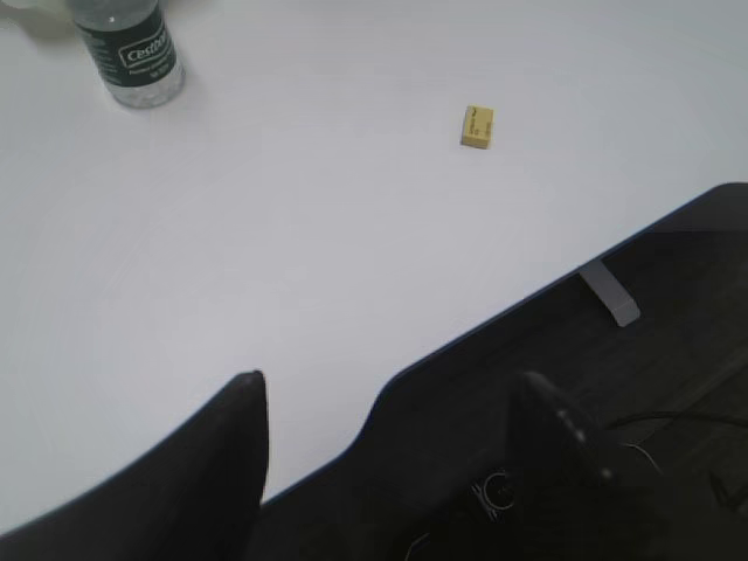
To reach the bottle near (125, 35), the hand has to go left.
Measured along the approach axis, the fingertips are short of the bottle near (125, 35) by 31.3 cm.
